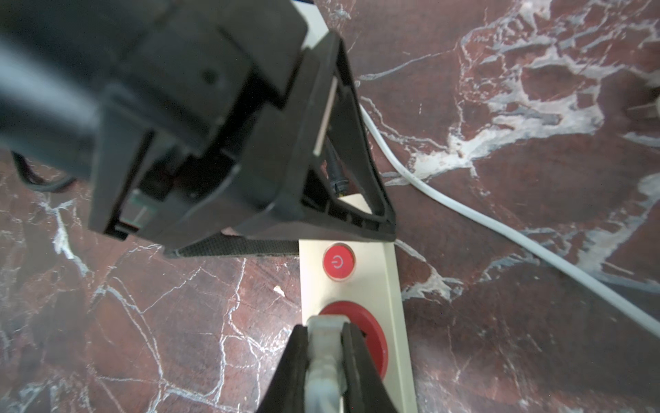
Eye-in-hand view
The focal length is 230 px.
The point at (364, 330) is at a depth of 0.10 m.
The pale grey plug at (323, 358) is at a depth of 0.08 m.
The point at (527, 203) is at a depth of 0.12 m.
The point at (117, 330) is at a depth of 0.20 m.
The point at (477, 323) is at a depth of 0.12 m.
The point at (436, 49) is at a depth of 0.15 m.
